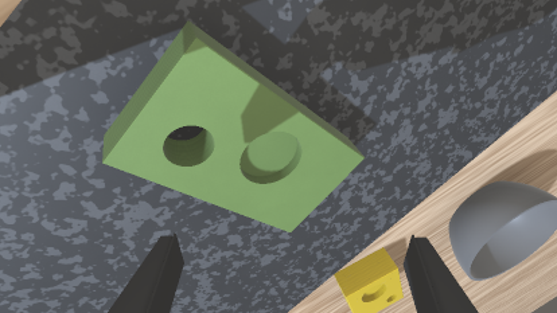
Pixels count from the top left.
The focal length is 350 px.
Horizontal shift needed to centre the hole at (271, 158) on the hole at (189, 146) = 4.5 centimeters
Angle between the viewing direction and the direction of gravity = 43°
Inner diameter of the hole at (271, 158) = 3.6 centimeters
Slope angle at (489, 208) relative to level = 74°
